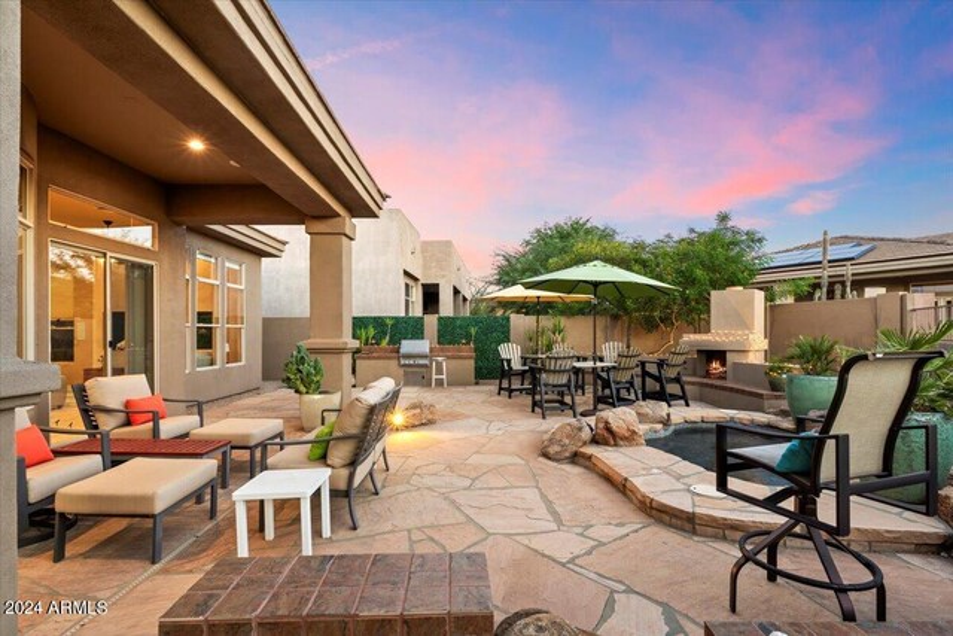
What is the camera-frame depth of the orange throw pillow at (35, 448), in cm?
312.5
